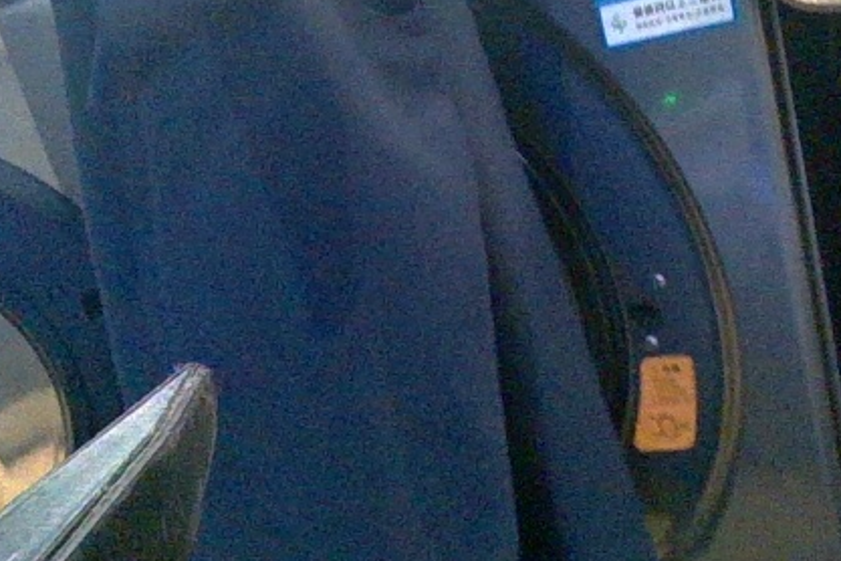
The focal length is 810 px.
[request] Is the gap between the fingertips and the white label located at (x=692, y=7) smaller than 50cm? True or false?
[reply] true
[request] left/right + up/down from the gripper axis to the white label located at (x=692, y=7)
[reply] right by 9.7cm and down by 3.7cm
